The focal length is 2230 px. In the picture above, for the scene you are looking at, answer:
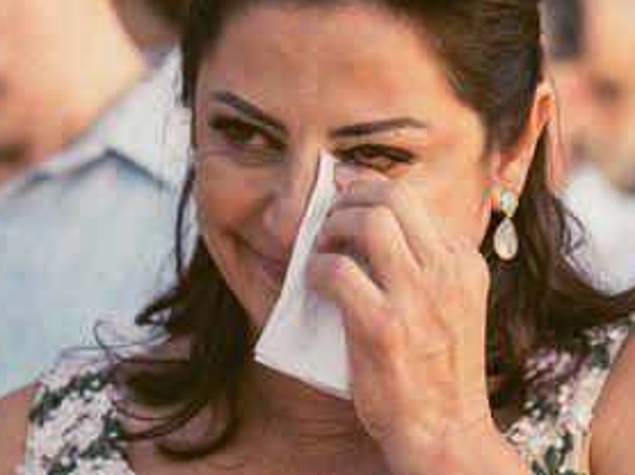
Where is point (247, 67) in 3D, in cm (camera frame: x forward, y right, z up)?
(208, -7, 16)

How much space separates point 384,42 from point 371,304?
0.90ft

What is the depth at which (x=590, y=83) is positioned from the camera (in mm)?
5500

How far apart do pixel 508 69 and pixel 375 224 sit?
0.91 ft

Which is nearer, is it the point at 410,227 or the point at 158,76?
the point at 410,227

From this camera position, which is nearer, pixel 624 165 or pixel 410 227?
pixel 410 227

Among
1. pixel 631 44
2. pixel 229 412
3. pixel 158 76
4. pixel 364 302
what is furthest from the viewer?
pixel 631 44

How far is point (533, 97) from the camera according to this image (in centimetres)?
217

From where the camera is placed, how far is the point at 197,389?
227 cm

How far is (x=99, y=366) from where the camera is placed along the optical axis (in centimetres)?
233

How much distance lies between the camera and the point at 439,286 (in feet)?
6.30

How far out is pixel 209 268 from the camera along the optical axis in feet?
7.67

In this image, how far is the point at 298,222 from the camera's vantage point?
6.62ft

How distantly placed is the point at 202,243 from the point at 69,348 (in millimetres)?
274

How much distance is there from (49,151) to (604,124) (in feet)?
9.34

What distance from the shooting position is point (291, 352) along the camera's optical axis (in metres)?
1.98

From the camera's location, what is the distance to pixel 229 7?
2139 millimetres

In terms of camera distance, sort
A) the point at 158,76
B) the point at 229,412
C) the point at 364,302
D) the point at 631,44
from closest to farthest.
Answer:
the point at 364,302 → the point at 229,412 → the point at 158,76 → the point at 631,44

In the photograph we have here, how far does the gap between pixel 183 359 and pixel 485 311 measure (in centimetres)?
45

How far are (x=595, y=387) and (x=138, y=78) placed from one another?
1203mm

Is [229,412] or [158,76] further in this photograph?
[158,76]

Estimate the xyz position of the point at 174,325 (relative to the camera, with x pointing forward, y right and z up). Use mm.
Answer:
(2363, -150, -93)

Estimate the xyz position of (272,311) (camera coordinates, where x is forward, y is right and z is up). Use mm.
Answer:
(2051, -41, -68)
